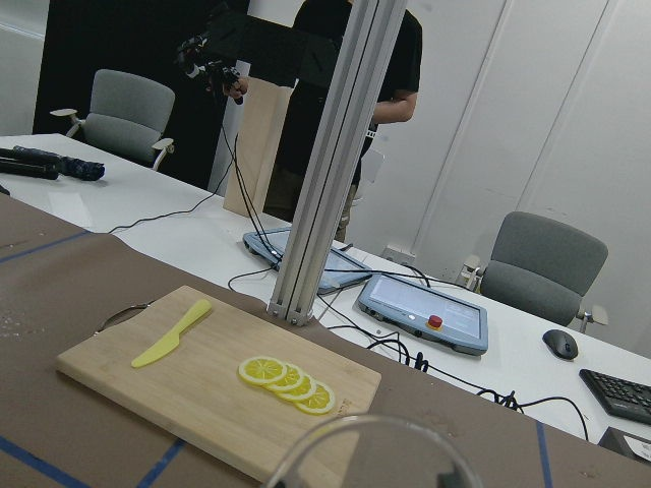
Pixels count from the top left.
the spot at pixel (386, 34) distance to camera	0.584 m
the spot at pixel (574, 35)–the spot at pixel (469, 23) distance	0.474 m
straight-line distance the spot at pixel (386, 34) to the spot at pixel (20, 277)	0.595 m
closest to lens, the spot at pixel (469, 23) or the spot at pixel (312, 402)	the spot at pixel (312, 402)
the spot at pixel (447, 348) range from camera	1.017 m
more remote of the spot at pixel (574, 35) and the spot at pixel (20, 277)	the spot at pixel (574, 35)
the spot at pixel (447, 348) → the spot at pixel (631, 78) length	1.877 m
